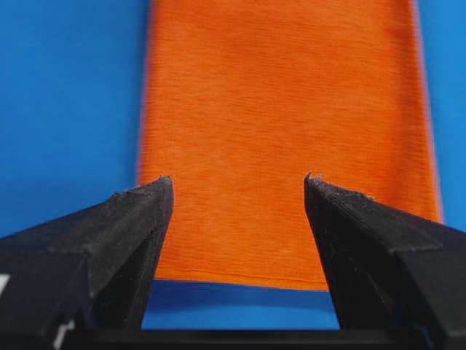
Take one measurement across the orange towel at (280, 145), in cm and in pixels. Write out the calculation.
Physical span ≈ 15.4 cm
Edges: (142, 145), (428, 145)
Span in pixels = 428 − 142 = 286 px
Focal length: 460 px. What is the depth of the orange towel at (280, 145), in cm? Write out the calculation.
Distance = focal length × physical span / span in pixels = 460 × 15.4 / 286 = 24.8 cm
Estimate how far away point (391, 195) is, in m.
0.243
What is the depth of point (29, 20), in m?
0.262
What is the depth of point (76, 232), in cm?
8.9
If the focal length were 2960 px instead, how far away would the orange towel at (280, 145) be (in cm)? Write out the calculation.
Distance = focal length × physical span / span in pixels = 2960 × 15.4 / 286 = 159.4 cm
